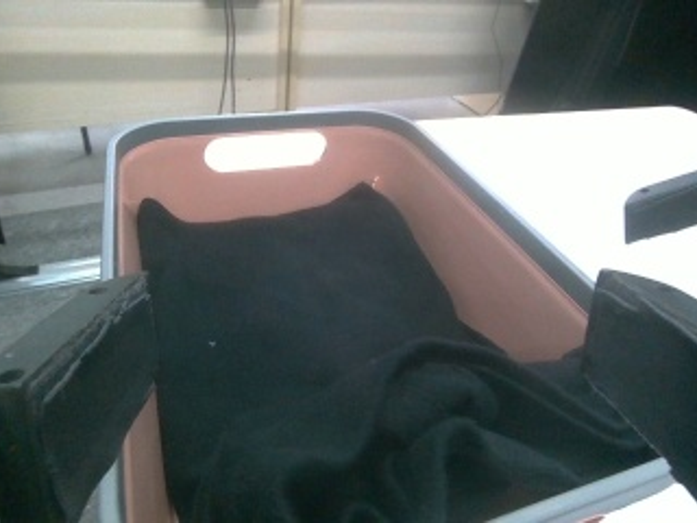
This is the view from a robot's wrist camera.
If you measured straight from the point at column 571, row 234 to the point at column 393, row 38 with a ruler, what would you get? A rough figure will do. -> Around 1.43 meters.
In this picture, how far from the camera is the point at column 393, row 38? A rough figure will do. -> Around 1.63 meters.
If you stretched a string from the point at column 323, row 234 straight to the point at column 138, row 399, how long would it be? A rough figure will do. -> Around 0.24 meters.
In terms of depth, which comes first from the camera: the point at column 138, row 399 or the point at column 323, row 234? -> The point at column 138, row 399.
